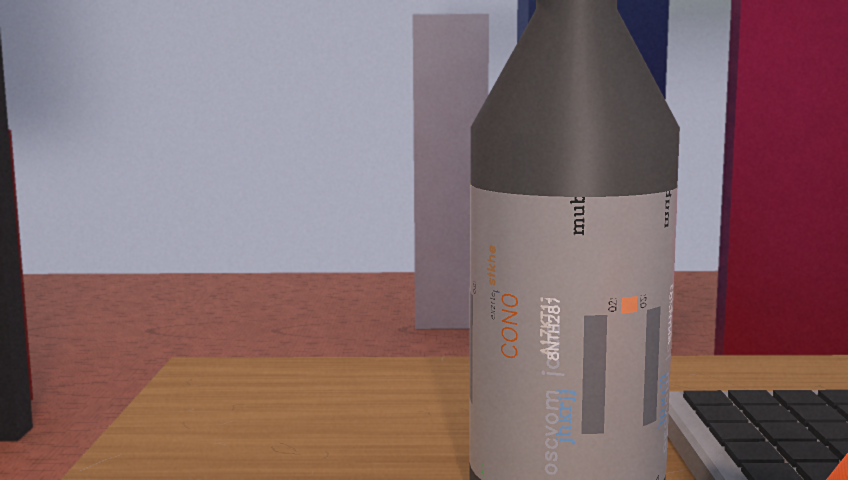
Q: How far away from the viewer does the point at (543, 273) sit?
A: 29 cm or so.
Q: Need depth of the point at (50, 444) from the camera.
A: Close to 261 cm.
Q: What distance is the point at (812, 1) from the camera at?
A: Its depth is about 218 cm.
